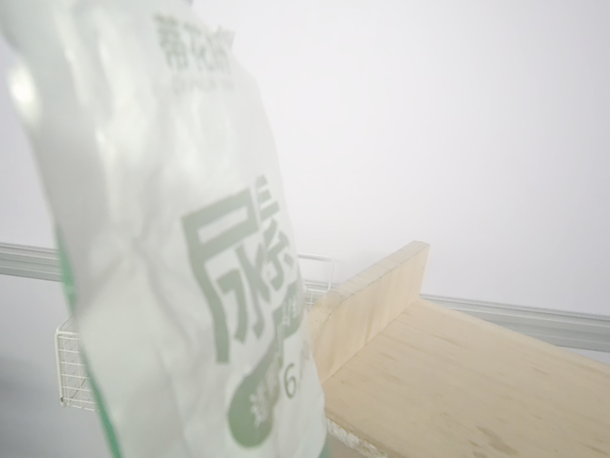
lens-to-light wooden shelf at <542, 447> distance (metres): 0.252
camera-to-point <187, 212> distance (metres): 0.060
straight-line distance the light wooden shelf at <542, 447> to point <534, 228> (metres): 0.314
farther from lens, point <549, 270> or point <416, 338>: point <549, 270>
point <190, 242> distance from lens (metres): 0.059
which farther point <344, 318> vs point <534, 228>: point <534, 228>
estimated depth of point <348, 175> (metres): 0.492
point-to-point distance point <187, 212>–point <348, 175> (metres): 0.440
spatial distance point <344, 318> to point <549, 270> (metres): 0.357
